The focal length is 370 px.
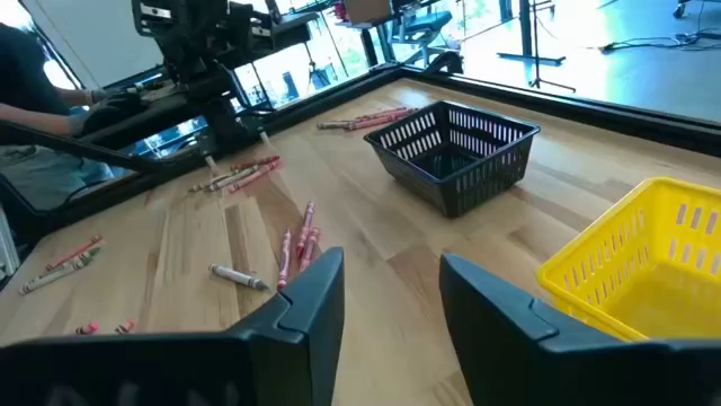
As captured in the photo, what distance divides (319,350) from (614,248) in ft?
0.693

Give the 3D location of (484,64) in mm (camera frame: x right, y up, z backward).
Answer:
(1084, 1283, -3371)

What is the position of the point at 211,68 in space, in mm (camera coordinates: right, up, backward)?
(-263, 227, -609)

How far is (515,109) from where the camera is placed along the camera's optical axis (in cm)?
48.4

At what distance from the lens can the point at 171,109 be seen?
37.99 inches

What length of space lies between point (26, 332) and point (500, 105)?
63.1 cm

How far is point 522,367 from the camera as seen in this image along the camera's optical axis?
63mm

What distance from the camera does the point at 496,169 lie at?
0.318 metres

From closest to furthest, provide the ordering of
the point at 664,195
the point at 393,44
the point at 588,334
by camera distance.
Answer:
the point at 588,334, the point at 664,195, the point at 393,44

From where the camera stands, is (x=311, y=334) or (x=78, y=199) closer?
(x=311, y=334)

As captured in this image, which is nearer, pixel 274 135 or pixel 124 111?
pixel 274 135

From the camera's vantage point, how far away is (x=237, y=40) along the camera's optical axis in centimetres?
49.4

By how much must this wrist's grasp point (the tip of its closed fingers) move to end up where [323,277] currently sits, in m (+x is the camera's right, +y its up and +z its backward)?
(-0.021, 0.002, 0.026)

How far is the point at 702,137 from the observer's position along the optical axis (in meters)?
0.309

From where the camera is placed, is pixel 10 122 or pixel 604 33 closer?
pixel 10 122

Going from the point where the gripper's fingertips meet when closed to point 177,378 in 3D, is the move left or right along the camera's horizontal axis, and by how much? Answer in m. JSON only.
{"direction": "left", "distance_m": 0.030}

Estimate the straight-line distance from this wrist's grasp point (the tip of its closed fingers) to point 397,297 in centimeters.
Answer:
18.1

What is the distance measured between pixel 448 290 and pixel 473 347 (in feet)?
0.058

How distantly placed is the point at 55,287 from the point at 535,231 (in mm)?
563

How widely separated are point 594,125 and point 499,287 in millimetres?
395

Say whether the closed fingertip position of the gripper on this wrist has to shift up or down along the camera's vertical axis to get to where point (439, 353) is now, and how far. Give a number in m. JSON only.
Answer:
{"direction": "down", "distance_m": 0.077}

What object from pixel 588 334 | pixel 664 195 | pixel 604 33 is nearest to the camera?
pixel 588 334

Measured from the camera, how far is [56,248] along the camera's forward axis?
55.9 cm

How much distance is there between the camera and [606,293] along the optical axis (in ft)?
0.715

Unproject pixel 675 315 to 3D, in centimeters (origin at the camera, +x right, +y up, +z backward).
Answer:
(17.4, -6.3, -20.5)

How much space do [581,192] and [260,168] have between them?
0.443 meters

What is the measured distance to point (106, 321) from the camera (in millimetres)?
366
